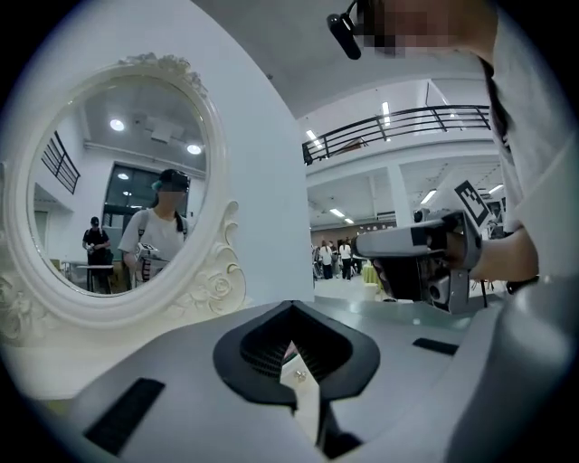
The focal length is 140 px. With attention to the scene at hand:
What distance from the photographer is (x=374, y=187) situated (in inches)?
120.38

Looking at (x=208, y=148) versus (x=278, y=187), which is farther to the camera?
(x=278, y=187)

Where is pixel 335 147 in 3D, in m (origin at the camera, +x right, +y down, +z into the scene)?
(1.098, -2.019, 2.843)

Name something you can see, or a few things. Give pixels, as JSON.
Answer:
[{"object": "mirror", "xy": [109, 180]}]

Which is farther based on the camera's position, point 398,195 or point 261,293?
point 398,195

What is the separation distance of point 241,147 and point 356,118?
470.0 cm

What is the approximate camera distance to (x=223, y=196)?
0.339 meters

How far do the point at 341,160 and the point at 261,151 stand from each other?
2.433 m

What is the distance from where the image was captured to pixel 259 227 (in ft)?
1.624

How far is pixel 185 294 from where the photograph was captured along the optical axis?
240 millimetres

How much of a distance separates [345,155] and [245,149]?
8.543 ft

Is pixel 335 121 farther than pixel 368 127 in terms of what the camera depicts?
Yes

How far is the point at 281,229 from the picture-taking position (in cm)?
61.6

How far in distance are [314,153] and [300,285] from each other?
10.786ft

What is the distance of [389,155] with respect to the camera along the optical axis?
6.405ft

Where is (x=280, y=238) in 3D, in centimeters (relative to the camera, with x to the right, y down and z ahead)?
(-3.9, 2.5, 59.7)

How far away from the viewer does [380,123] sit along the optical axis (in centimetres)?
210.5

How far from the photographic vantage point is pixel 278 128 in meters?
0.694
